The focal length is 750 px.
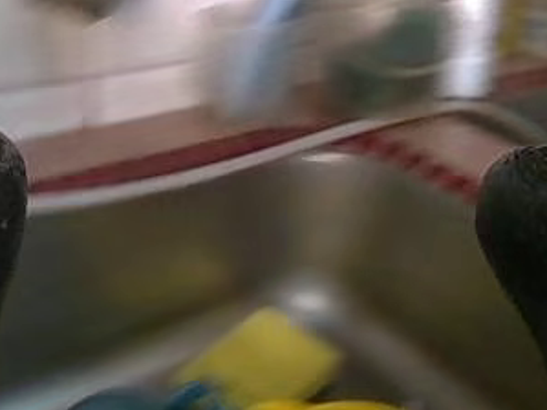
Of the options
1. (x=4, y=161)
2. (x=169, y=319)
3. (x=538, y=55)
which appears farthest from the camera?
(x=538, y=55)

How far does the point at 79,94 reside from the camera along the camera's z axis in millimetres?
512

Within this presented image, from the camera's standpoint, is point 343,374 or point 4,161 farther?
point 343,374

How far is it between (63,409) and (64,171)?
0.495ft

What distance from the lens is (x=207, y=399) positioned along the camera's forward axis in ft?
1.407

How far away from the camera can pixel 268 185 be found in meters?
0.525

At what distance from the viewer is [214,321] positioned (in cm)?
54.7

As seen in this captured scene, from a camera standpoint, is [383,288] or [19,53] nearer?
[19,53]

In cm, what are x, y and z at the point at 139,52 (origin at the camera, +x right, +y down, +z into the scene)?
(-9.8, -11.2, 52.7)

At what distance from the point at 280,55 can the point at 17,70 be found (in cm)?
18.6

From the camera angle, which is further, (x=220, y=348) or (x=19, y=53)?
(x=220, y=348)

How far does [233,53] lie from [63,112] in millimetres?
128

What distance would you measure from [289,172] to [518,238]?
43.4 centimetres

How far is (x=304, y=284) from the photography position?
1.875ft

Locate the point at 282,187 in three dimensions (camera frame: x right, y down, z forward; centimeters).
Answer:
(0.6, -1.3, 53.2)

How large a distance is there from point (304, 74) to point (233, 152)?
86mm

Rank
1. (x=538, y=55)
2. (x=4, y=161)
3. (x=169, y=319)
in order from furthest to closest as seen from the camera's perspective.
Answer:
(x=538, y=55) → (x=169, y=319) → (x=4, y=161)

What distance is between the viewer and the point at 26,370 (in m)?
0.466

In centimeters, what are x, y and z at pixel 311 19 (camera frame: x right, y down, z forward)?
(2.8, -13.5, 52.7)

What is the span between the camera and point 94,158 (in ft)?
1.593

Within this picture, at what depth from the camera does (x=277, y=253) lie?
55.8cm

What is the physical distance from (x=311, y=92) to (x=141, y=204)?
16.3 cm

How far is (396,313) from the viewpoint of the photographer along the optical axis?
54.7cm
